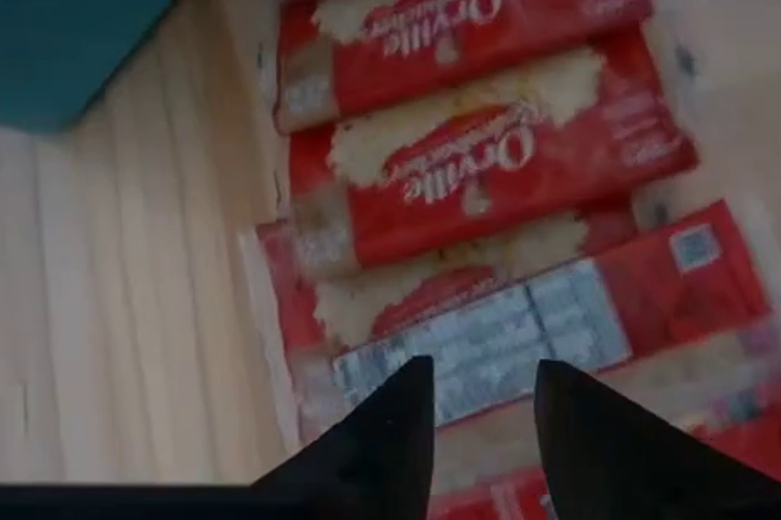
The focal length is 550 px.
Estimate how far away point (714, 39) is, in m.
0.21
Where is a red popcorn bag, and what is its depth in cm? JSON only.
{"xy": [426, 175], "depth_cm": 21.3}
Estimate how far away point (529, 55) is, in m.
0.21
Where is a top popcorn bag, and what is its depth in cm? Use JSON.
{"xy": [380, 44], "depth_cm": 22.9}
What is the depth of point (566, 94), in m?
0.21
